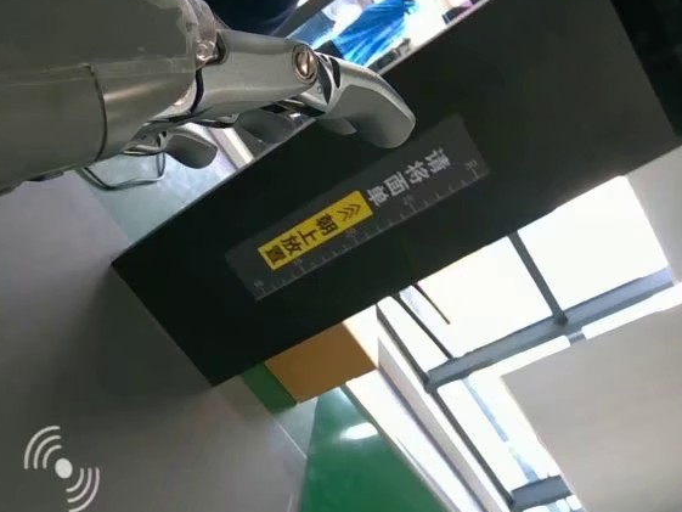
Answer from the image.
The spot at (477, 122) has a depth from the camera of 37.3 cm.
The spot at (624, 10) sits 34.1 cm from the camera.
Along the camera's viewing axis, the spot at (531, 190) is 38.9 cm out.
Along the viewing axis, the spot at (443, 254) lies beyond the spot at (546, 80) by 5.5 cm.
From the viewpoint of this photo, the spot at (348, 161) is 39.0 cm away.
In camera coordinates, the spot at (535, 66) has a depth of 35.7 cm.
